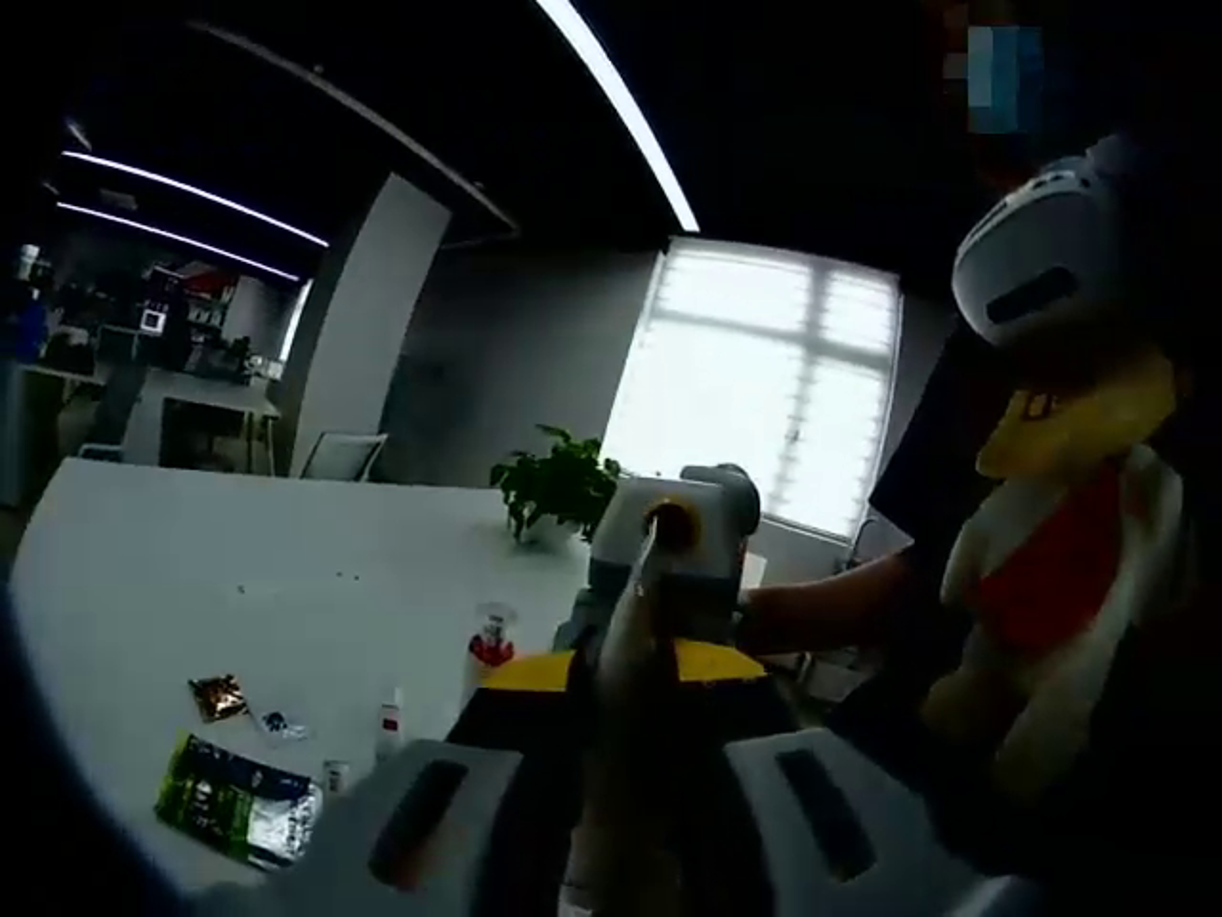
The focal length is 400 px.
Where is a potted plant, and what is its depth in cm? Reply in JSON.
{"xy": [558, 491], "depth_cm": 106.1}
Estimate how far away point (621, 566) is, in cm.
19.8
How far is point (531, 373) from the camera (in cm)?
298.4
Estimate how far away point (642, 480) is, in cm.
19.8
